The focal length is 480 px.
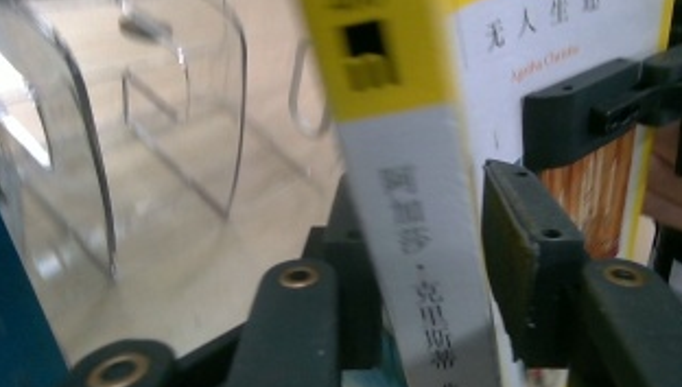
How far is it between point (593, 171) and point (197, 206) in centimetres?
26.4

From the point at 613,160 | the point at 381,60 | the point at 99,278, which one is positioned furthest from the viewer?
the point at 99,278

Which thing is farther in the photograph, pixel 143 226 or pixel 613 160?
pixel 143 226

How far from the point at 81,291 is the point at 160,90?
0.658 feet

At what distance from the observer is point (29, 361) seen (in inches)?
7.25

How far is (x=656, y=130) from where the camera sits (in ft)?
0.60

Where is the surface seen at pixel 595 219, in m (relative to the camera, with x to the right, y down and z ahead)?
(0.093, 0.010, 0.166)

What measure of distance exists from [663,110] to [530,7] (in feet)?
0.21

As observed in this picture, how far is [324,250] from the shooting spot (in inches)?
3.27

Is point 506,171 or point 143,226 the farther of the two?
point 143,226

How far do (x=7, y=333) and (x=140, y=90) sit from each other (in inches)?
11.13

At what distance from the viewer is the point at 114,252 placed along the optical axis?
294mm

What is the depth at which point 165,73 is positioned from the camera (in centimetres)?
43.6

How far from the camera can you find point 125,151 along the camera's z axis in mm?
360

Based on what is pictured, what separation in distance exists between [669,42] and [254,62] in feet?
0.96

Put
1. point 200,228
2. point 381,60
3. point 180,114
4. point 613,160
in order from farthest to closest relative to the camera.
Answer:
point 180,114, point 200,228, point 613,160, point 381,60

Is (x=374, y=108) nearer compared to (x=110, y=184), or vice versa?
(x=374, y=108)

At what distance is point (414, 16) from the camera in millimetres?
83

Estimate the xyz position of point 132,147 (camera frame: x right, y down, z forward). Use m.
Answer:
(-0.152, -0.034, 0.365)

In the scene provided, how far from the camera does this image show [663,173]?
19.1cm

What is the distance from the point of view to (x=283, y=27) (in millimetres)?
344

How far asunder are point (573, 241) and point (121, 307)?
26.5 centimetres

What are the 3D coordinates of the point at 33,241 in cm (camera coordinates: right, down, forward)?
(-17.5, 2.7, 29.3)
